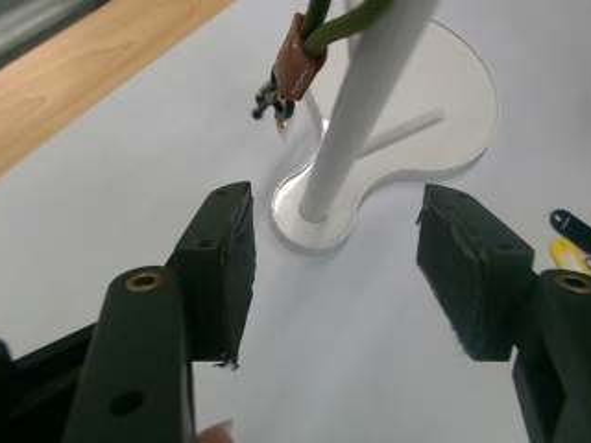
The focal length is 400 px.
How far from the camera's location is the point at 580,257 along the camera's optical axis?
11.95 inches

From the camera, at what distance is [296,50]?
5.64 inches

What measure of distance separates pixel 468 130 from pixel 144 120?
0.249 meters

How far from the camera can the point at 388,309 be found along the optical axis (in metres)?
0.270

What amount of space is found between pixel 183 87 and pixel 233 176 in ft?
0.273

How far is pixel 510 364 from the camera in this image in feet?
0.875

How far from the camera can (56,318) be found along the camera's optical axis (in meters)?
0.239

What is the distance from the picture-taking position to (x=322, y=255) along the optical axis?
0.907 feet

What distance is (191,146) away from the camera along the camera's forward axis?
29.1cm

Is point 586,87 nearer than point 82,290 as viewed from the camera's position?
No

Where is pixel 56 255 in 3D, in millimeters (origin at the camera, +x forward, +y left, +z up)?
(252, 147, -21)

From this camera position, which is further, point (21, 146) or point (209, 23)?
point (209, 23)

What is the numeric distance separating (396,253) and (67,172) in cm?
23.1

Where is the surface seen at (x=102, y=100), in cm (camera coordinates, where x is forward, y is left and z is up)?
(29.4, 13.9, 8.7)

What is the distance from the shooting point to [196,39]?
0.326 m

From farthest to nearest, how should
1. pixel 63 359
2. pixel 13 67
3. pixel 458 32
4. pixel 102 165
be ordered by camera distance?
pixel 458 32 > pixel 13 67 > pixel 102 165 > pixel 63 359

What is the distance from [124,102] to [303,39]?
0.202 meters
